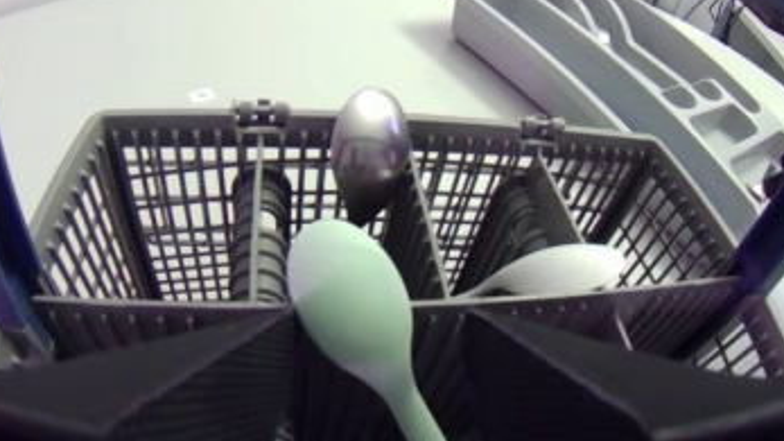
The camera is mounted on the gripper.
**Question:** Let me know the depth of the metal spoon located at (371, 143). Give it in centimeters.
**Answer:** The metal spoon located at (371, 143) sits about 16.4 cm away.

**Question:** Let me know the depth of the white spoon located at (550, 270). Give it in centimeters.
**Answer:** The white spoon located at (550, 270) sits about 15.0 cm away.

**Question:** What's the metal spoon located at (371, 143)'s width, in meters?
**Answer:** Looks like 0.026 m.

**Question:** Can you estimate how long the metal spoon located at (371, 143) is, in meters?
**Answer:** I make the metal spoon located at (371, 143) about 0.045 m.

